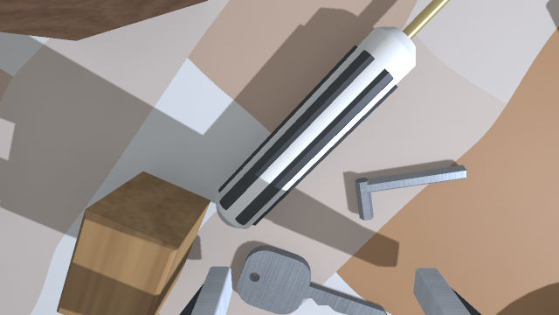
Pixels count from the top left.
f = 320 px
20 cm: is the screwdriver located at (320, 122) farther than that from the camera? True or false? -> false
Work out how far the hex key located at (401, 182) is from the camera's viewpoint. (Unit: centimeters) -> It's about 10.3 cm away.
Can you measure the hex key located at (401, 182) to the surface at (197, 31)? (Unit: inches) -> approx 3.2 in
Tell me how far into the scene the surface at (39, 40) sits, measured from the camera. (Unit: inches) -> Estimated at 4.0 in.
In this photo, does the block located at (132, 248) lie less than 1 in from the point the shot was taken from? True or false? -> false
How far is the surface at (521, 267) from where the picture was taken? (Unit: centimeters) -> Around 11.3 cm.
